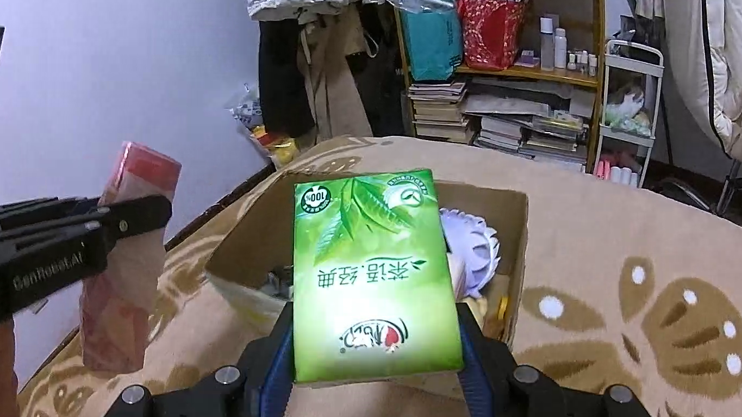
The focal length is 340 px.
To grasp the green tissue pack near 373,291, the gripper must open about 49 millimeters.
